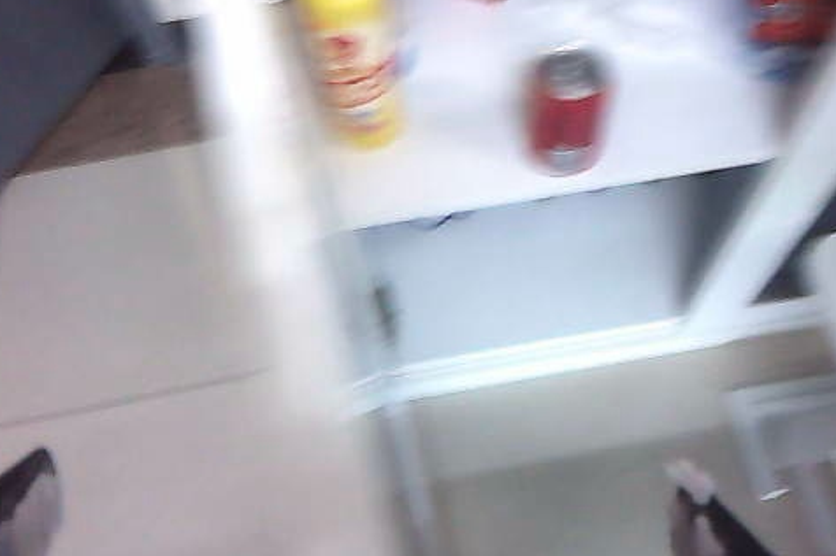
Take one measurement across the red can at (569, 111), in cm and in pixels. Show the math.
True span ≈ 5.7 cm
Endpoints: (529, 111), (603, 111)
Span in pixels = 603 − 529 = 74 px
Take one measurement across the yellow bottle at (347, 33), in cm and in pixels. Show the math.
True span ≈ 6.5 cm
Endpoints: (307, 38), (393, 29)
Span in pixels = √((393 − 307)² + (38 − 29)²) = 86 px
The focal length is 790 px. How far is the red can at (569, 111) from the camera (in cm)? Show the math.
Distance from the camera = focal length × true span ÷ span in pixels = 790 × 5.7 ÷ 74 = 60.9 cm
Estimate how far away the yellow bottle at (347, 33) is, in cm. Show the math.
Distance from the camera = focal length × true span ÷ span in pixels = 790 × 6.5 ÷ 86 = 59.7 cm
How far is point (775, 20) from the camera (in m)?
0.72
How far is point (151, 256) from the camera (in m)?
1.23
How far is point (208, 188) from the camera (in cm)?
129.2
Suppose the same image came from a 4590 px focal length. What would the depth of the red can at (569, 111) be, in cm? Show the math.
Distance from the camera = focal length × true span ÷ span in pixels = 4590 × 5.7 ÷ 74 = 353.6 cm
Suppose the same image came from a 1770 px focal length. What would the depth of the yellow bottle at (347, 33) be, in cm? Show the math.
Distance from the camera = focal length × true span ÷ span in pixels = 1770 × 6.5 ÷ 86 = 133.8 cm
